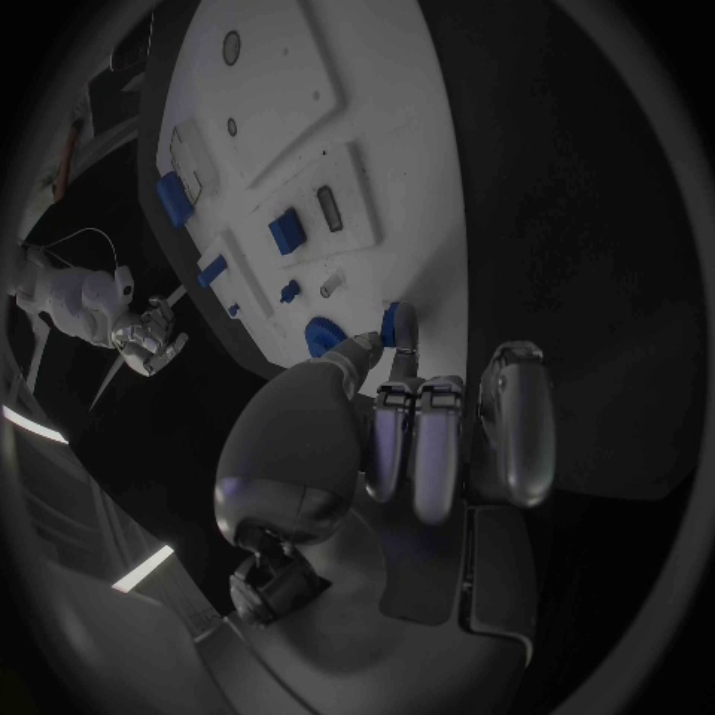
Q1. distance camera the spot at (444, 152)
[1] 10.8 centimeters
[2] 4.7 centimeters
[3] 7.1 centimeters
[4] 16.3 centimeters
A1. 3

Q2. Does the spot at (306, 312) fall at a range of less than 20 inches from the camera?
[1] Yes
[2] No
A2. 1

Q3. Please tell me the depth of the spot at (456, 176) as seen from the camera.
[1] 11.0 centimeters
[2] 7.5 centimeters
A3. 2

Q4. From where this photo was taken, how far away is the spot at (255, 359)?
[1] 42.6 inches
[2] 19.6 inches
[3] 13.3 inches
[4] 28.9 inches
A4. 2

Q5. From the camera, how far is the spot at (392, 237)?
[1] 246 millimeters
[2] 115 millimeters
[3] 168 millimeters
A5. 2

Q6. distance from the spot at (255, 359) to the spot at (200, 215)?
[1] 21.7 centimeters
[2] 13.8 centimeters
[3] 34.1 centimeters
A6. 3

